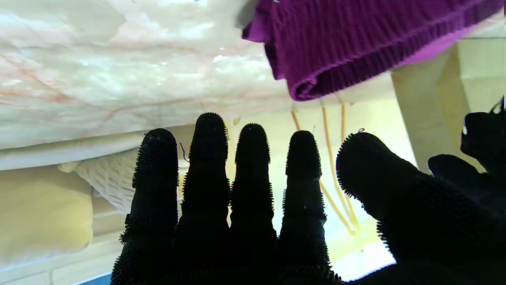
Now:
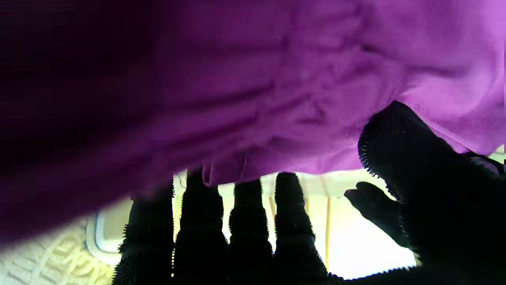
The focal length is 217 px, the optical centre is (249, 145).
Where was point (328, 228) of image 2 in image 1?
[342, 131]
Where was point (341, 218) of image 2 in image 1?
[353, 122]
